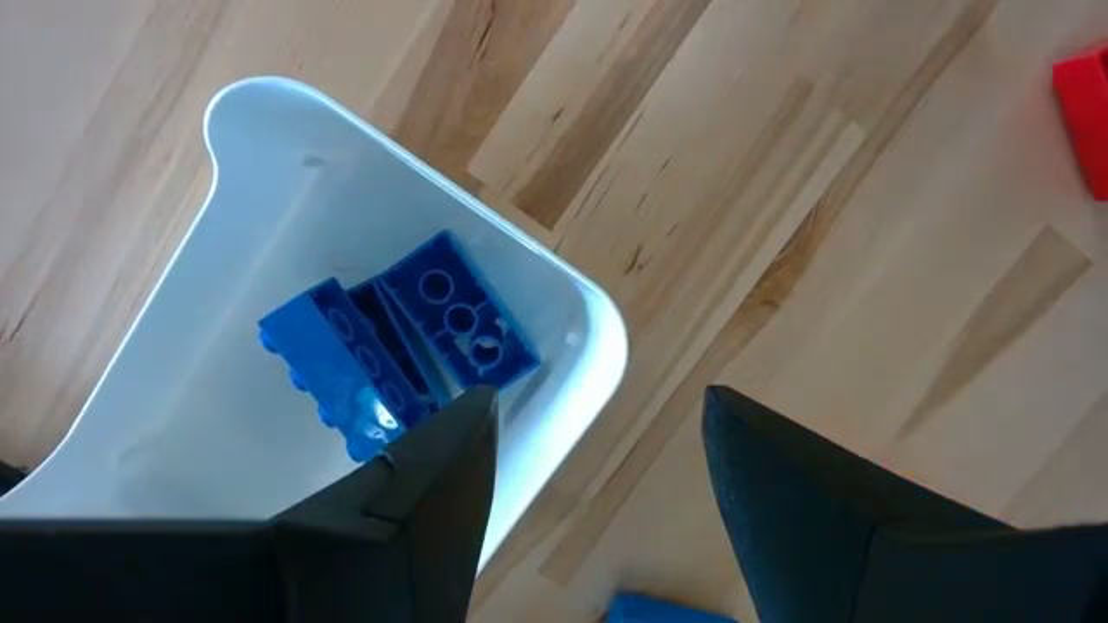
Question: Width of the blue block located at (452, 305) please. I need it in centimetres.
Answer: Approximately 3.0 cm

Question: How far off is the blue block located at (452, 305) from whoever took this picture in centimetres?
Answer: Approximately 20.7 cm

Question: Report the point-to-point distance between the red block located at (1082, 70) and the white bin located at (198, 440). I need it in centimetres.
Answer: Approximately 40.3 cm

